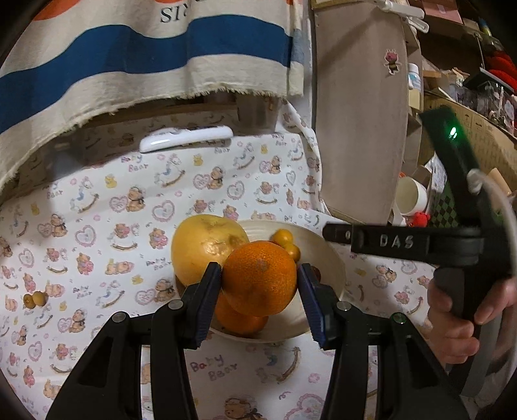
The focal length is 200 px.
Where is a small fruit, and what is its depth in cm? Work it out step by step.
Position in the image: (282, 236)
Edge pixels: (274, 233), (292, 242)
Size in pixels = sqrt((292 - 274)^2 + (242 - 233)^2) = 20 px
Actual size ≈ 2.9 cm
Depth = focal length * actual size / size in pixels = 200 * 2.9 / 20 = 29.0 cm
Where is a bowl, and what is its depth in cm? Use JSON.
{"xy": [288, 324], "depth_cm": 16.9}
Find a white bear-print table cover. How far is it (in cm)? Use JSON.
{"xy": [89, 239], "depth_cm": 20.7}
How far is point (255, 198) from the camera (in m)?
0.365
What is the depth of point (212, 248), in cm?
16.8
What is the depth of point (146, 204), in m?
0.252
